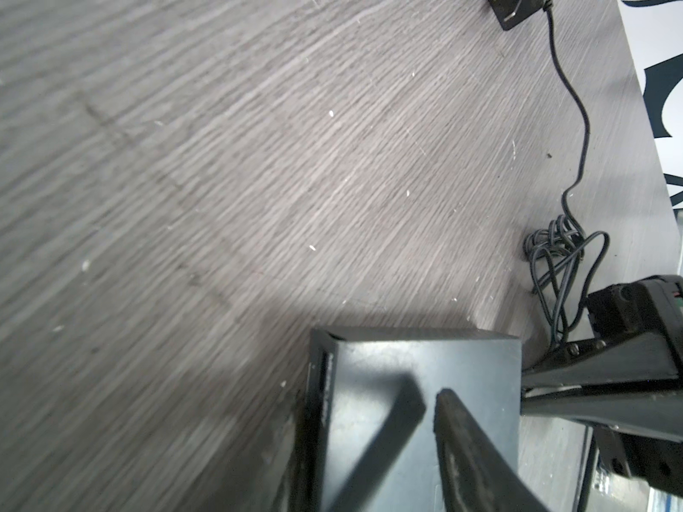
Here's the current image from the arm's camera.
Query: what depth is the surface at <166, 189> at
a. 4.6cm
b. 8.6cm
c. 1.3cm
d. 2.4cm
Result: b
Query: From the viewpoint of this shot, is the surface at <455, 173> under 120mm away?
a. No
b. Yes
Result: a
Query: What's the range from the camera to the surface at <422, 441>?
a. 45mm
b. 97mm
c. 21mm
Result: b
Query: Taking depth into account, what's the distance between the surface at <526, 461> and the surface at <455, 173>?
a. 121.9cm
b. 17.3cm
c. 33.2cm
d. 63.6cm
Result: b
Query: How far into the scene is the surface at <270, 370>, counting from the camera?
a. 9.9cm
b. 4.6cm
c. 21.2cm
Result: a
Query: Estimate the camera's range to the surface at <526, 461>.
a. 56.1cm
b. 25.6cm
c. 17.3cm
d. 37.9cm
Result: c
